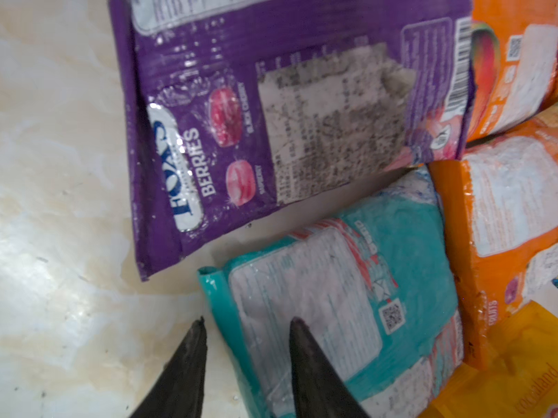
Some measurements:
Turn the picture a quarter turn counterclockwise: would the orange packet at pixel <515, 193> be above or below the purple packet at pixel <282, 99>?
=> above
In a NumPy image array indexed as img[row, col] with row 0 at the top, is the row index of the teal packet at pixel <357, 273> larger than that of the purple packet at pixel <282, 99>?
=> yes
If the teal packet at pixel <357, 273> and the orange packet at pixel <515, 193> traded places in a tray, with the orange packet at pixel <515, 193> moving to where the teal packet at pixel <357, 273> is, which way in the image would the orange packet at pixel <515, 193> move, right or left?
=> left
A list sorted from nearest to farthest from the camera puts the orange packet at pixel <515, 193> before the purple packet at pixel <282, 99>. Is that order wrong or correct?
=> wrong
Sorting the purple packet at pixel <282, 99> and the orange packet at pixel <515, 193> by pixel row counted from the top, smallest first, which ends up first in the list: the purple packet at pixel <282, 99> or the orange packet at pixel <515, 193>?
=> the purple packet
